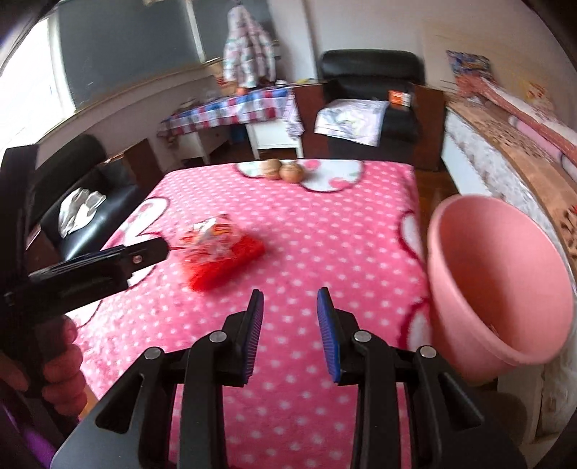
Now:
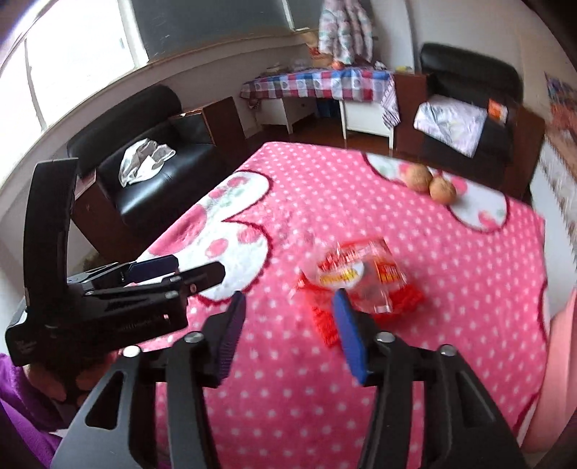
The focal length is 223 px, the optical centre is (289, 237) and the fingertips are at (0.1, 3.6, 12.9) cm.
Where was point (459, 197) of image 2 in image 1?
[310, 173]
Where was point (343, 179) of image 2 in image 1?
[219, 186]
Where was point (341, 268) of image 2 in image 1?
[194, 237]
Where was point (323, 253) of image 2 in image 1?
[185, 232]
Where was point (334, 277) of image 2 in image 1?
[192, 245]
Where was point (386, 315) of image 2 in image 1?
[230, 261]
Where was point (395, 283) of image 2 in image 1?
[230, 237]
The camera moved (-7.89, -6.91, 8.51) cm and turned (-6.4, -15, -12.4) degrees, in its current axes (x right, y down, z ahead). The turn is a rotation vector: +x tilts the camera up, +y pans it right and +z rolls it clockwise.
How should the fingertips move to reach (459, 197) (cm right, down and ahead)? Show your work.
Match in image 1: (310, 173)
Lens distortion: too large to triangulate
Depth by eye ≈ 23.2 cm
Right of the camera ≈ 23.0 cm
Down from the camera ≈ -5.4 cm
Offset = (right, down, depth) - fingertips = (23.0, -5.4, 23.2) - (0.1, 3.6, 12.9) = (22.9, -9.0, 10.3) cm
Between the fingers? no
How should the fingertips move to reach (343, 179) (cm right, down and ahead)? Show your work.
Match in image 1: (219, 186)
Lens distortion: too large to triangulate
Depth by eye ≈ 30.9 cm
Right of the camera ≈ 7.9 cm
Down from the camera ≈ -8.5 cm
Offset = (right, down, depth) - fingertips = (7.9, -8.5, 30.9) - (0.1, 3.6, 12.9) = (7.8, -12.1, 18.0) cm
Between the fingers? no
